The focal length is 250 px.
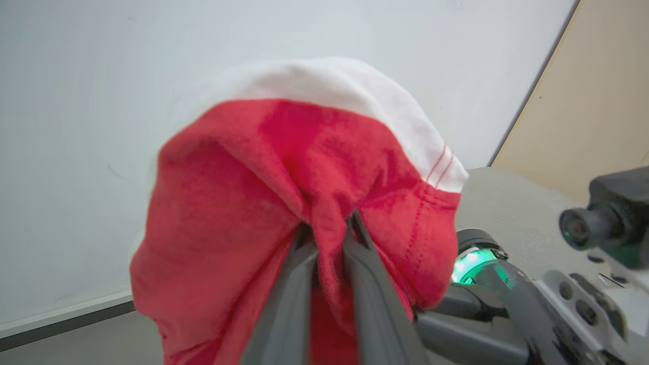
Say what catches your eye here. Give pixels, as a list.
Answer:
- clothing [284, 167]

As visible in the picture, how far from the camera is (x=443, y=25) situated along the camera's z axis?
662 mm

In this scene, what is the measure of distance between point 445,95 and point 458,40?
0.163 meters

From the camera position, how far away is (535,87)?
1.046 meters

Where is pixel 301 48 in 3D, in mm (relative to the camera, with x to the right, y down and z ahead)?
(-49, -295, 491)

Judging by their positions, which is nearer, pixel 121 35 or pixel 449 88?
pixel 121 35

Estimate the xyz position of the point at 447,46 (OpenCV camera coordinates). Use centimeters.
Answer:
(35.8, -43.6, 71.0)

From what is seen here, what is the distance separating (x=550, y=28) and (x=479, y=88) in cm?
44.2

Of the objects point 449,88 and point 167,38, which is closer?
point 167,38

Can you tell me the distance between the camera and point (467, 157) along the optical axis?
44.30 inches

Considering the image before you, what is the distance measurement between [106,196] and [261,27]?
0.410 m

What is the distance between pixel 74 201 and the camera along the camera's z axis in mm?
394

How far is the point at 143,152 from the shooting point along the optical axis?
42.2cm

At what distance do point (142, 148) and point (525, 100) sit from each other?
1.533 m

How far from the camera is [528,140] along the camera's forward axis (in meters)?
1.065

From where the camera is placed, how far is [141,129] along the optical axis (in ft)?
1.327

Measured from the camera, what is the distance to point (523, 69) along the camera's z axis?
0.991 meters

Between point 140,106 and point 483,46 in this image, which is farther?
point 483,46
